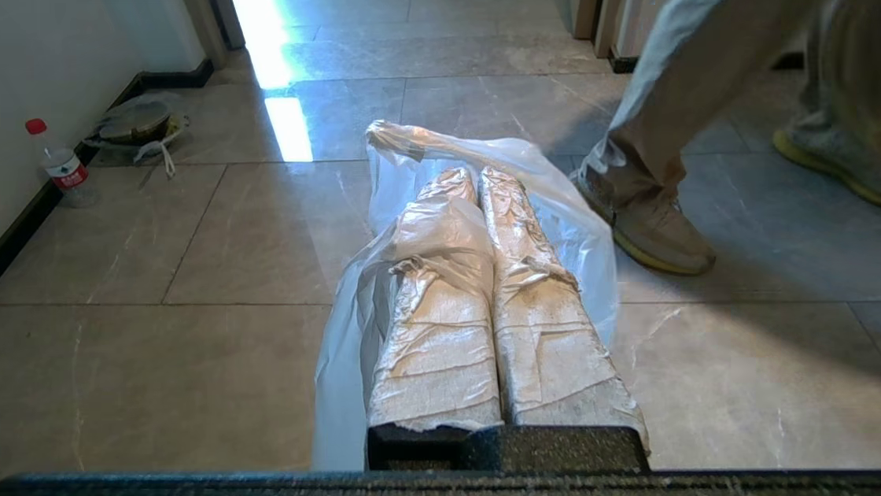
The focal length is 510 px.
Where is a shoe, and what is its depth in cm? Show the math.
Pixel: (825, 150)
Edge pixels: (846, 185), (865, 147)
Span in pixels = sqrt((865 - 846)**2 + (185 - 147)**2) = 42 px
Real span ~ 8.4 cm
Depth = focal length * real span / span in pixels = 510 * 8.4 / 42 = 102.0 cm
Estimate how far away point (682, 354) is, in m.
0.82
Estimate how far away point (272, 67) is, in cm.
156.3
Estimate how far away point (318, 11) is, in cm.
185.2
